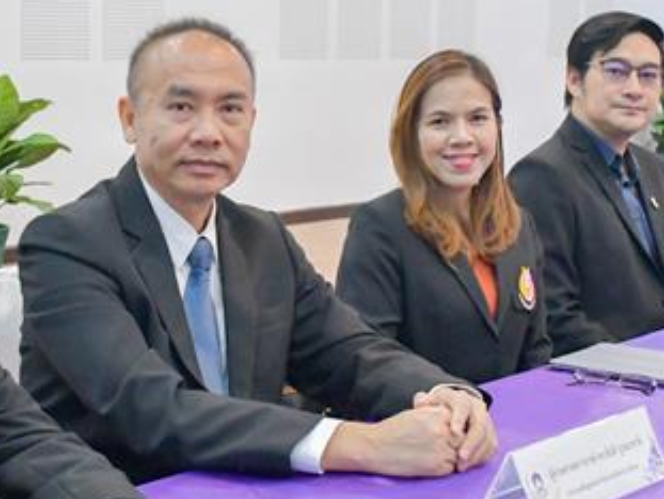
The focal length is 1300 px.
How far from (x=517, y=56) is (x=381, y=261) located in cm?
830

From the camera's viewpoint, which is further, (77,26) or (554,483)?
(77,26)

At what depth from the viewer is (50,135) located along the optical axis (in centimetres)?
718

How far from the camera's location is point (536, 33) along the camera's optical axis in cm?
1084

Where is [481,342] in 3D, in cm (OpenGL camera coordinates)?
(30, -19, -265)

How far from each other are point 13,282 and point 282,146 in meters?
6.61

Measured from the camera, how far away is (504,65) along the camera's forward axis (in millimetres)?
10562

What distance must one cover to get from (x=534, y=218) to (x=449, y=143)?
1.79 feet

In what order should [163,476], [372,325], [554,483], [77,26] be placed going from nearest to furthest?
[554,483] < [163,476] < [372,325] < [77,26]

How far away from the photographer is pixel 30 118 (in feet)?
23.4

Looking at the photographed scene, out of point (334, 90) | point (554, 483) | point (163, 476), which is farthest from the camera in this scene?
point (334, 90)

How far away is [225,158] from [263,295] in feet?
0.79

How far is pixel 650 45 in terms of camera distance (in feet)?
11.0

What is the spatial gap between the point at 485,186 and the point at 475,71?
24cm

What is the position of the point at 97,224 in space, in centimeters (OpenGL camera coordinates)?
(-36, 4, -199)

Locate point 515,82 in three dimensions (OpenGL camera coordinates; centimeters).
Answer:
(150, 137, -1070)

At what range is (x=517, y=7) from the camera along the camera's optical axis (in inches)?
417

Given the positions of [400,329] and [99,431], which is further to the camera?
[400,329]

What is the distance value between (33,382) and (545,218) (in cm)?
146

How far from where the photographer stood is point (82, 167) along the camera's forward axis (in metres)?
7.51

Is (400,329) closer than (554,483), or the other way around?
(554,483)

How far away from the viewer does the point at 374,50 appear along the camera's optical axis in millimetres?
9359

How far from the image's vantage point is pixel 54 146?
22.0 feet
